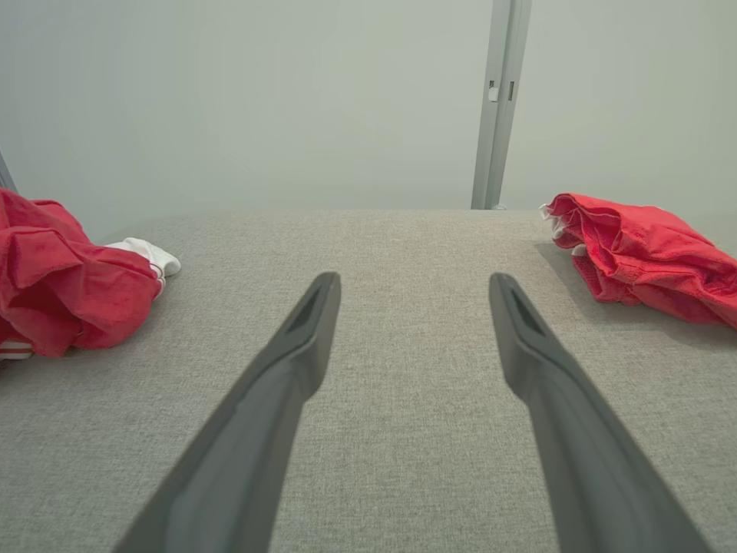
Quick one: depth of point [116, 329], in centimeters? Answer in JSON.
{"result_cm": 26.9}
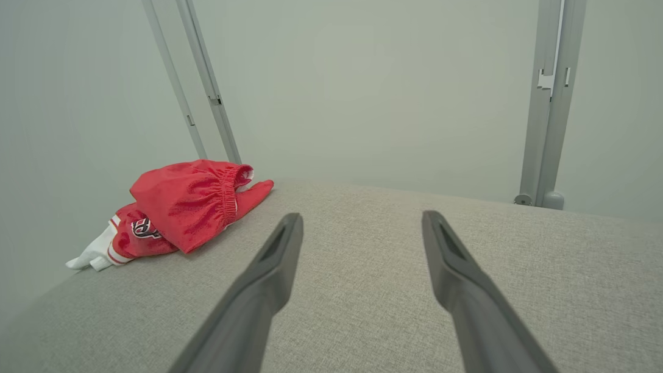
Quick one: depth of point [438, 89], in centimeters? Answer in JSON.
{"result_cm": 68.3}
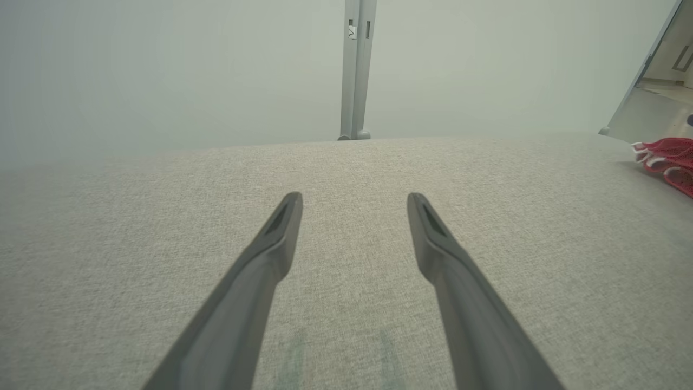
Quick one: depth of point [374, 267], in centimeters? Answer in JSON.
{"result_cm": 18.7}
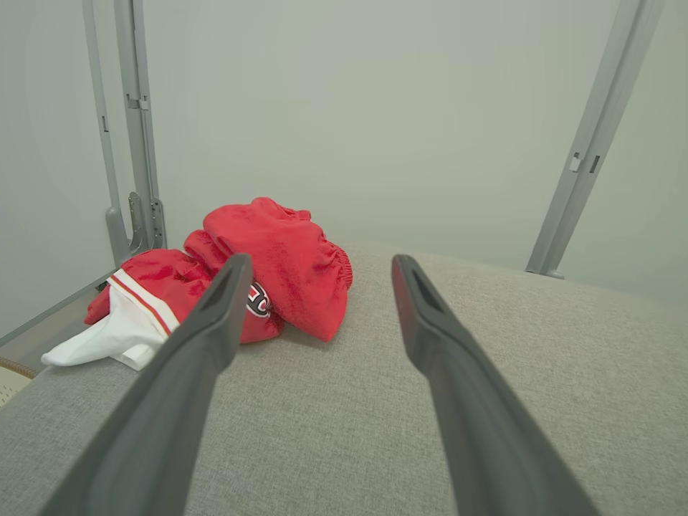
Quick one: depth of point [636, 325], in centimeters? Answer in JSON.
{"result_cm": 41.5}
